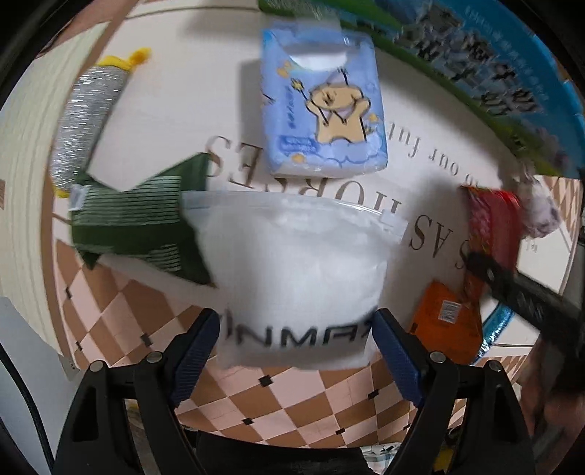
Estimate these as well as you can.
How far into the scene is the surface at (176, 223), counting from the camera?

0.136m

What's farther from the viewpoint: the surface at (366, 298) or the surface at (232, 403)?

the surface at (232, 403)

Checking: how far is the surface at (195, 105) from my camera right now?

0.136m

